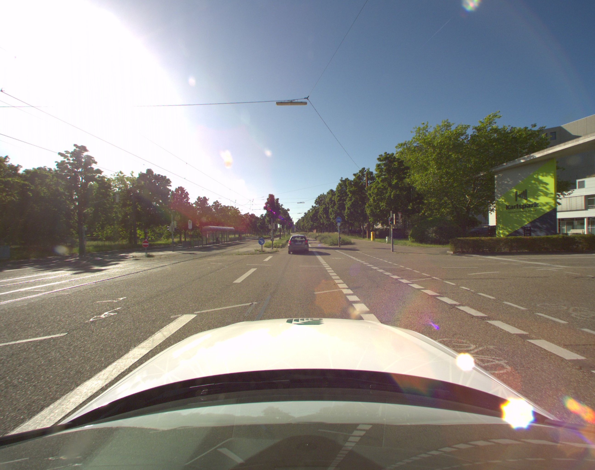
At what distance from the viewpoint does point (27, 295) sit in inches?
255

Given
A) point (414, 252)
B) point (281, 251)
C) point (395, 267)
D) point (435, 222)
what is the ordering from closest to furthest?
point (395, 267), point (414, 252), point (281, 251), point (435, 222)

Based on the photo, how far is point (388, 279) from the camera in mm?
7360

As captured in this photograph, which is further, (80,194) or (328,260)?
(80,194)

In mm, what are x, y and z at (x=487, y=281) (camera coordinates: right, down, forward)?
(5661, 1451, 6773)

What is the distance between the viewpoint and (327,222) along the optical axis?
70.4 meters

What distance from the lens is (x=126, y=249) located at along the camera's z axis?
32.8 m

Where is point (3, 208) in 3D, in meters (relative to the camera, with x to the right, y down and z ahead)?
(-32.43, -2.74, 24.20)

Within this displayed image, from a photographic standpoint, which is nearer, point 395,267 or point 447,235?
point 395,267

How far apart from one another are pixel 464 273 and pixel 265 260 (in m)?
9.90

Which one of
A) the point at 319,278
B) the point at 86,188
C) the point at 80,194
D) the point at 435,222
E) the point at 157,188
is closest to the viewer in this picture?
the point at 319,278

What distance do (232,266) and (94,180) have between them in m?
29.7

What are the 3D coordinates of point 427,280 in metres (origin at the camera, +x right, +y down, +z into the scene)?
(4.02, 1.48, 7.11)

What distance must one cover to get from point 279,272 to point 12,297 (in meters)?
7.81

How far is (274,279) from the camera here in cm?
780

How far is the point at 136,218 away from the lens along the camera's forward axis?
128 ft

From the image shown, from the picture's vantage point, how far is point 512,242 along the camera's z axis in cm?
1569

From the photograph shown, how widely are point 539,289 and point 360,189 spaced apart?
33737mm

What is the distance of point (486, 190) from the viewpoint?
30.2 meters

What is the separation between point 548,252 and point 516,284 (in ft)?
45.6

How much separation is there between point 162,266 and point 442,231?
2329 cm

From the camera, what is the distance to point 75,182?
27.3 metres

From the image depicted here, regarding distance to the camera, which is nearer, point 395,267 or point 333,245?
point 395,267
